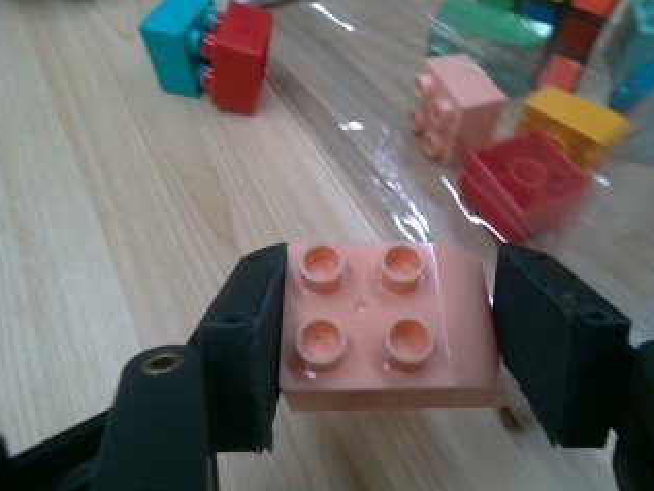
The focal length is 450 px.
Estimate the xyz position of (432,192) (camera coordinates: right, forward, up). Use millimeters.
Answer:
(42, 176, 21)

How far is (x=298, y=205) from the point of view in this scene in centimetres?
17.4

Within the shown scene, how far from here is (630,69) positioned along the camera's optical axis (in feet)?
0.67

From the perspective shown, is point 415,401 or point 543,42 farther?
point 543,42

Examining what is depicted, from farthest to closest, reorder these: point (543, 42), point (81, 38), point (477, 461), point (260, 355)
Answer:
point (81, 38) > point (543, 42) > point (477, 461) > point (260, 355)

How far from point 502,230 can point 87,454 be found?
142 mm

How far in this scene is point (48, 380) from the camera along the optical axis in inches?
5.46

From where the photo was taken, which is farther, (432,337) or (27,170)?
(27,170)

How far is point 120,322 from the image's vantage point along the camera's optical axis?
0.15m

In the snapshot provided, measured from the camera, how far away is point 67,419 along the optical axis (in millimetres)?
132

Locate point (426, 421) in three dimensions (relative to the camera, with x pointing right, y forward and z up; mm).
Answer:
(29, 129, -51)

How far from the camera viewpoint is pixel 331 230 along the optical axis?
0.549ft

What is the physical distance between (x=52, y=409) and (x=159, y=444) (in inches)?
4.12

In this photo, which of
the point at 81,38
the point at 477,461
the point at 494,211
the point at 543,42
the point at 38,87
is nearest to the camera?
the point at 477,461

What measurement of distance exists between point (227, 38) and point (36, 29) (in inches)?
5.13

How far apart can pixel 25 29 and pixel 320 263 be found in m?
0.24

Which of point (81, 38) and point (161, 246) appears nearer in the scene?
point (161, 246)

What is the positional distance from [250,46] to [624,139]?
14.1cm

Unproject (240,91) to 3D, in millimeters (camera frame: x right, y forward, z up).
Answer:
(-36, 192, 65)

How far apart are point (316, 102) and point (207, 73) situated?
4.8 centimetres

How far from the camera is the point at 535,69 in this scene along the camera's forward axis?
20.1 centimetres

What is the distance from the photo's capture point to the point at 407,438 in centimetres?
12.7

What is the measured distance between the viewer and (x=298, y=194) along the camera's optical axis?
177 mm
